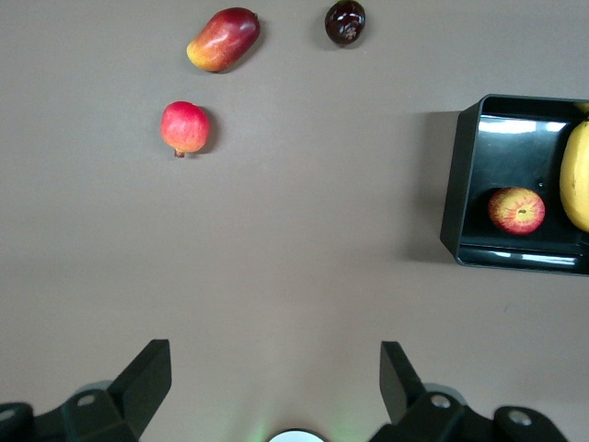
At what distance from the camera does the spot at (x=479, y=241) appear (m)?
0.617 meters
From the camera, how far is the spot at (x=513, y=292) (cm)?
63.0 centimeters
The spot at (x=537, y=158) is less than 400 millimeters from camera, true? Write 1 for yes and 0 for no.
0
